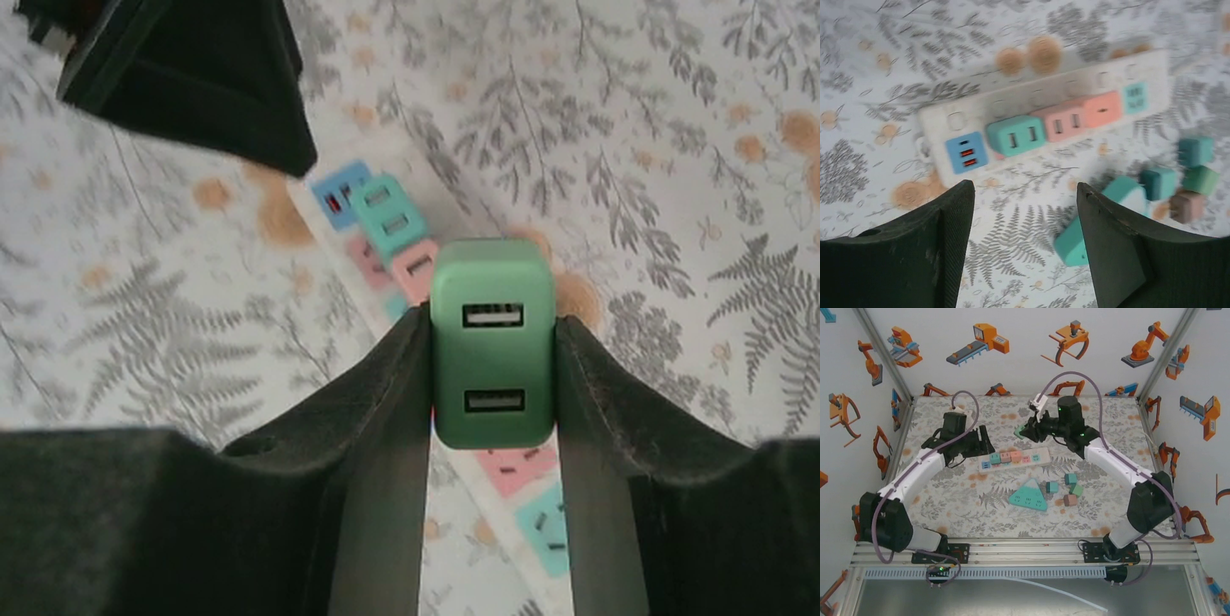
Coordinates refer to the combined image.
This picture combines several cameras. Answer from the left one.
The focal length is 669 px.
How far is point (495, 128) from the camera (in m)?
0.43
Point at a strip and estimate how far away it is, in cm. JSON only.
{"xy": [529, 475], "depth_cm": 32.7}
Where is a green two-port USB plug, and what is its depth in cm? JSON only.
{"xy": [493, 336], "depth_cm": 13.7}
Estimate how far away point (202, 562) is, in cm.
3.8
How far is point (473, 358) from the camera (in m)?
0.14
